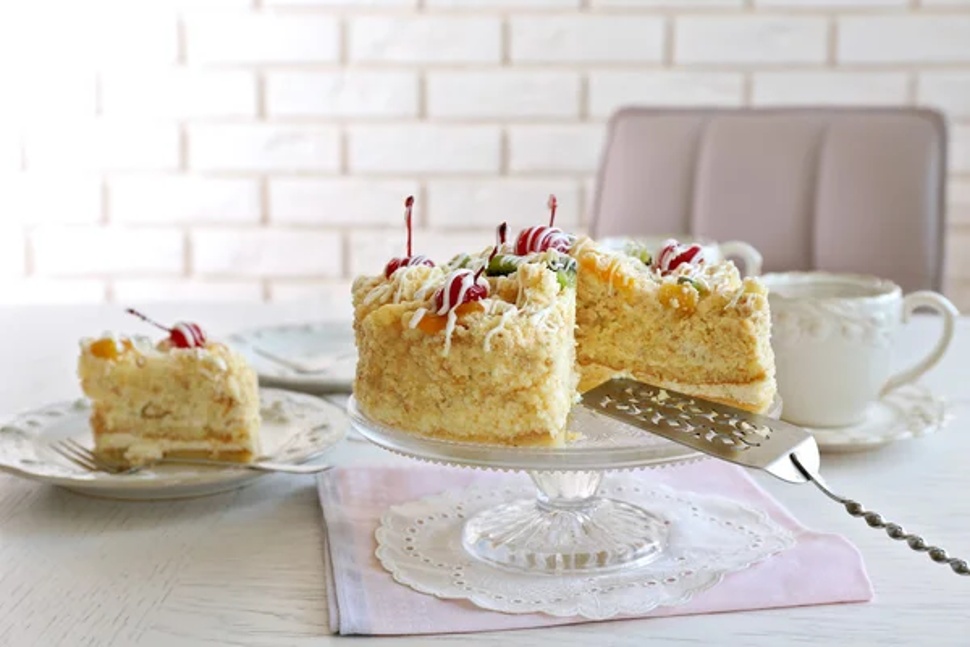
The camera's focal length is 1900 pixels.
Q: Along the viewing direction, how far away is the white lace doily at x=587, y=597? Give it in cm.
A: 92.7 centimetres
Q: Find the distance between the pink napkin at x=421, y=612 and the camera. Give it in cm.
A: 91.3 centimetres
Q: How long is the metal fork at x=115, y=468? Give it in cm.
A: 16.5 centimetres
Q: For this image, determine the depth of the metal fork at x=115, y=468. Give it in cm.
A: 108.6 centimetres
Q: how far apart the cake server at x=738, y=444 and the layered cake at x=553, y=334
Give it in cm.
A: 11.1 centimetres
